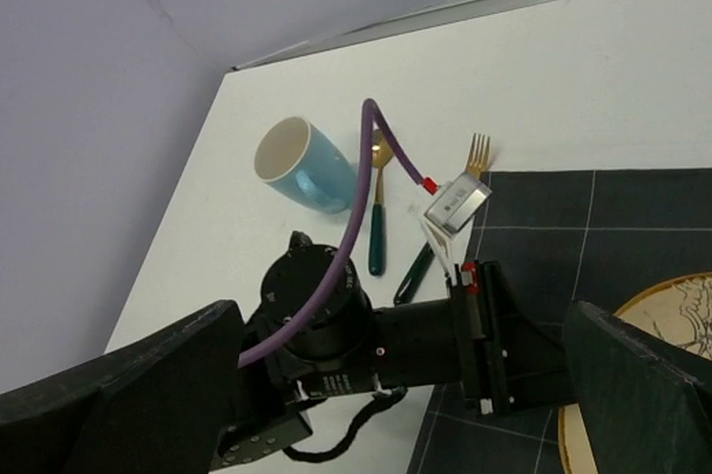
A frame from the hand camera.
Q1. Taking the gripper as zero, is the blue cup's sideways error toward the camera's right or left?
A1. Left

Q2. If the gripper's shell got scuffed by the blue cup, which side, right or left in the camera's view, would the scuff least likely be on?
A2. Right

